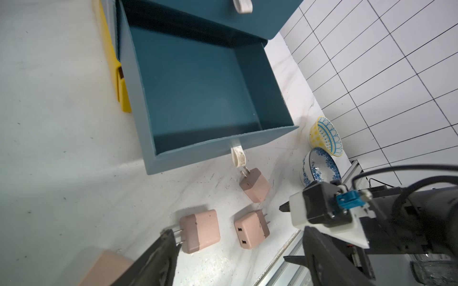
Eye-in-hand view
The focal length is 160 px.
Operator: Is the plug seen at 252,228 wider than 4 cm in width? True or false?
Robot: true
Operator: Along the camera's depth axis, is the plug seen at 252,228 closer or farther than the blue-patterned bowl seen at 320,170?
Robot: closer
Operator: To head to the plug seen at 252,228, should the blue-patterned bowl seen at 320,170 move down or up in the image?
Robot: down
